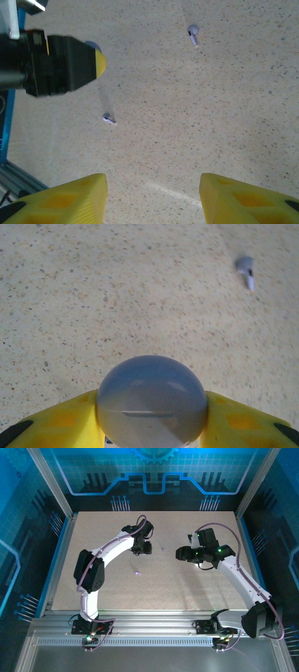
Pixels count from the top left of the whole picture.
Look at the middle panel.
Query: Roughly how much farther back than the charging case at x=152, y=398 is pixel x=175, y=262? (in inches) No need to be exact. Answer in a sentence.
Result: The gap is 4 inches.
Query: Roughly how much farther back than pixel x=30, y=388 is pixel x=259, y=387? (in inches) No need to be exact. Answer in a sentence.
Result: The gap is 1 inch.
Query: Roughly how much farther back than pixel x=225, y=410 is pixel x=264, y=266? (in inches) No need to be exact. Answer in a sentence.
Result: The gap is 5 inches.
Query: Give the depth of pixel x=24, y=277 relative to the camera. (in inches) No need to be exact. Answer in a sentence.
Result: Pixel x=24, y=277 sits about 6 inches away.
